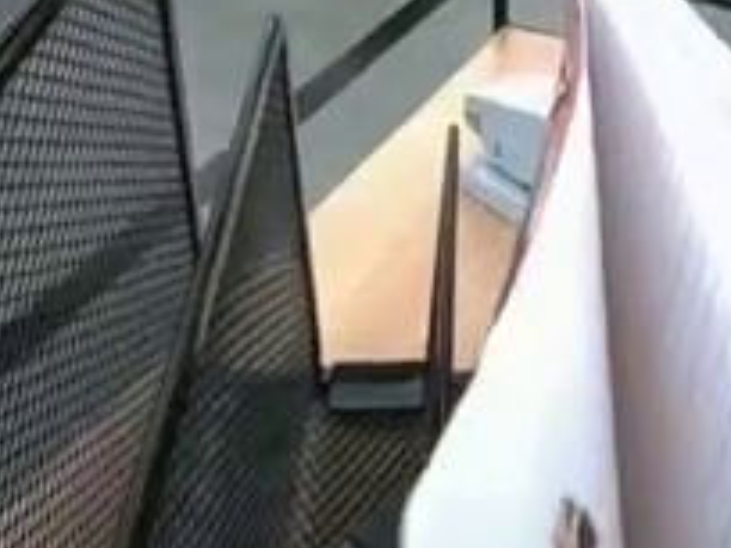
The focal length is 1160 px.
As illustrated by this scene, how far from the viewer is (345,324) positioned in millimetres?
336

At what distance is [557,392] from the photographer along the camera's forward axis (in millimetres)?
90

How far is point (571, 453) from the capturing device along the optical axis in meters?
0.09

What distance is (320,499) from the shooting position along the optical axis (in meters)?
0.28

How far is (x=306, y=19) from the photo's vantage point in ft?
8.13

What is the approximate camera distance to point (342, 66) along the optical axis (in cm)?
230.4

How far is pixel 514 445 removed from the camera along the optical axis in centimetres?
8.2

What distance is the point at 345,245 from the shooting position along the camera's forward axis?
36.5 centimetres
